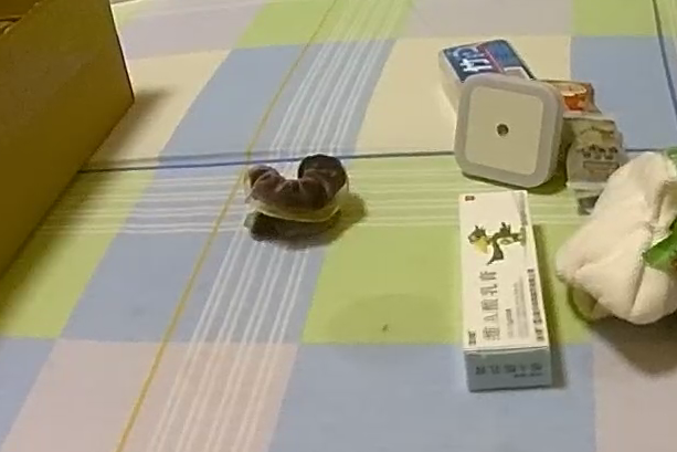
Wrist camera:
### Between the white cloth near [602, 264] and the long white carton near [498, 250], what's the distance?
They're about 0.066 metres apart.

### Before I do anything, I need to know how wide the long white carton near [498, 250] is.
Looks like 0.040 metres.

### How far from the camera would you say the white cloth near [602, 264] is?
0.382 metres, roughly.

### What distance is the long white carton near [498, 250] from the camera at?
Somewhere near 0.427 metres.

